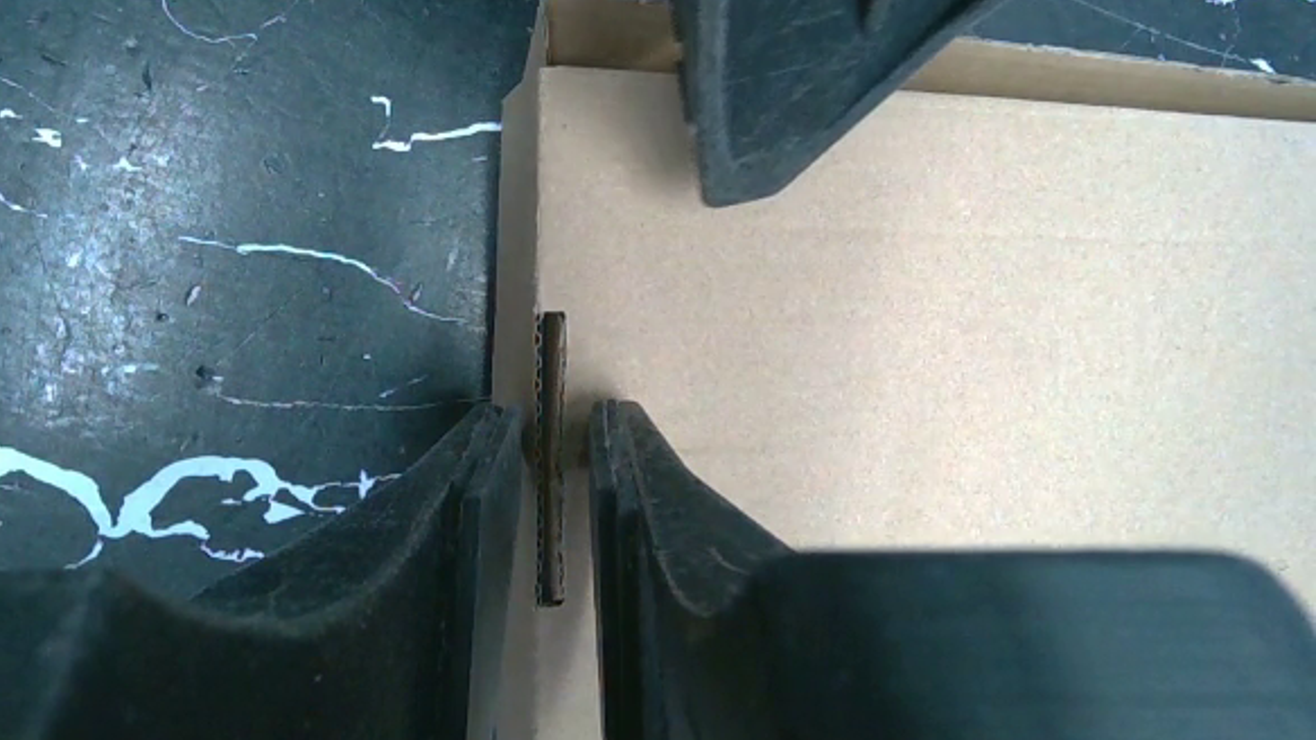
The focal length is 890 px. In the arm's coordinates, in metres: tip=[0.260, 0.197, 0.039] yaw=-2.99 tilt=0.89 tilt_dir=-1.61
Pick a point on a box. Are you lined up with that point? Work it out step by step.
Box: at (1016, 323)
Going straight down, the gripper lands at: (547, 421)
Error right in the picture ~ 0.090 m
Error up in the picture ~ 0.017 m
Picture right, in the arm's axes = (cos(yaw), sin(yaw)) = (cos(-2.99), sin(-2.99)) = (-0.989, -0.151)
Picture up, in the arm's axes = (-sin(yaw), cos(yaw)) = (0.151, -0.989)
Move = error right * picture right + error up * picture up = 0.090 * (-0.989, -0.151) + 0.017 * (0.151, -0.989) = (-0.086, -0.030) m
Target = tip + move = (0.260, 0.197) + (-0.086, -0.030) = (0.174, 0.167) m
Length of the move = sqrt((-0.086)**2 + (-0.030)**2) = 0.091 m
Lined up (within 0.02 m)? 0.091 >= 0.02, so no
